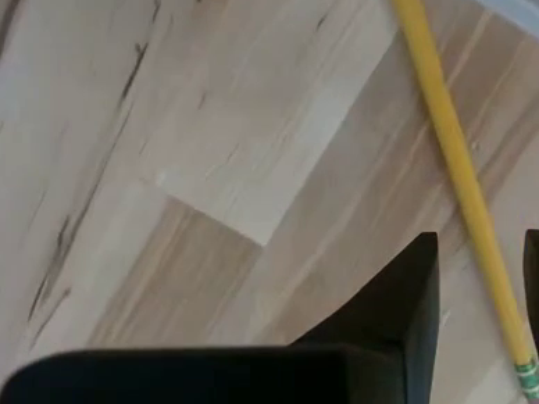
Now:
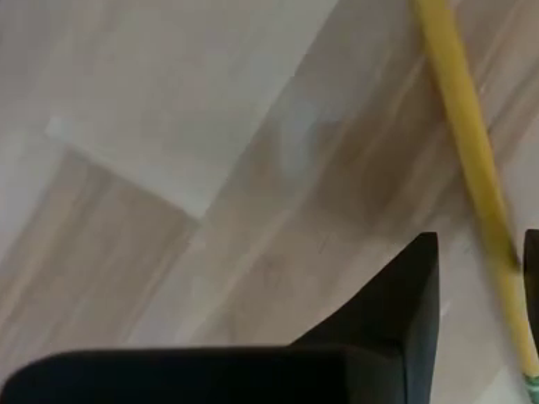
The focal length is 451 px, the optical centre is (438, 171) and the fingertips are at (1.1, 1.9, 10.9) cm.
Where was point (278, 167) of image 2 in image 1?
[321, 206]
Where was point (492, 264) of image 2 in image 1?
[486, 280]
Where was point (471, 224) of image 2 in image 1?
[467, 248]
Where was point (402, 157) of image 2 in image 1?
[413, 197]
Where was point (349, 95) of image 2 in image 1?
[373, 151]
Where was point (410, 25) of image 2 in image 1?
[417, 99]
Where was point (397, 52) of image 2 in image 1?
[409, 118]
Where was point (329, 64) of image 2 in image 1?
[360, 128]
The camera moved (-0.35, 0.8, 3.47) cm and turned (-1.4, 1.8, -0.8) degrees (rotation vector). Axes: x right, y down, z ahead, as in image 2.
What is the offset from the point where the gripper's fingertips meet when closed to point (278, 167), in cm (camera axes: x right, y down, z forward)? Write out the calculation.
In image 1: (321, 206)
Lens distortion: small
Without the rotation = (321, 206) rotated by (1.4, -1.8, 0.8) degrees = (306, 193)
Shift in x = 306 - 278 = 28 px
Pixels from centre = 306 - 438 = -132 px
Depth = (focal length × move right - pixels from centre × move ahead) / shift = (451 × (-0.35) - (-132) × 3.47) / 28 = (-157.85 - (-458.04)) / 28 = 300.19 / 28 = 10.7 cm
Right of the camera = (x - centre x) × depth / focal length = (278 - 438) × 10.7 / 451 = -3.8 cm
Down from the camera = (y - centre y) × depth / focal length = (167 - 171) × 10.7 / 451 = -0.1 cm
Offset = (right, down, depth) - fingertips = (-3.8, -0.1, 10.7) - (1.1, 1.9, 10.9) = (-4.9, -2.0, -0.2) cm
Between the fingers? no
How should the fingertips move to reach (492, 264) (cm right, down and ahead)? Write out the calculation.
In image 1: (486, 280)
Lens distortion: small
Without the rotation = (486, 280) rotated by (1.4, -1.8, 0.8) degrees = (470, 269)
Shift in x = 470 - 492 = -22 px
Pixels from centre = 470 - 438 = 32 px
Depth = (focal length × move right - pixels from centre × move ahead) / shift = (451 × (-0.35) - 32 × 3.47) / (-22) = (-157.85 - 111.04) / (-22) = -268.89 / (-22) = 12.2 cm
Right of the camera = (x - centre x) × depth / focal length = (492 - 438) × 12.2 / 451 = 1.5 cm
Down from the camera = (y - centre y) × depth / focal length = (264 - 171) × 12.2 / 451 = 2.5 cm
Offset = (right, down, depth) - fingertips = (1.5, 2.5, 12.2) - (1.1, 1.9, 10.9) = (0.4, 0.6, 1.3) cm
Between the fingers? maybe
